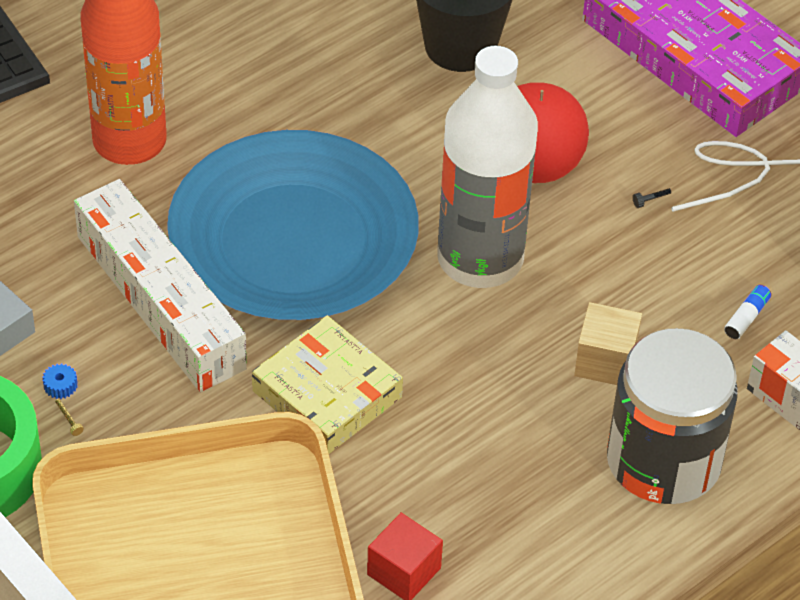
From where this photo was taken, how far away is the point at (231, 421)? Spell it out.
One hundred eighty-one centimetres.
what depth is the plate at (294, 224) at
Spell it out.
One hundred ninety-six centimetres.
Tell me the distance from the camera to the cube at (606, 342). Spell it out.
One hundred eighty-five centimetres.
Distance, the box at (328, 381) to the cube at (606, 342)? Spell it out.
Twenty-one centimetres.
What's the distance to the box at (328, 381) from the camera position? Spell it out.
One hundred eighty-four centimetres.
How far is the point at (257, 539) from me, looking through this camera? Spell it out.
One hundred seventy-eight centimetres.
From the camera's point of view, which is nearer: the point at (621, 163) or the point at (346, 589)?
The point at (346, 589).
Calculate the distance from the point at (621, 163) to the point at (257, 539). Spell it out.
Forty-six centimetres.
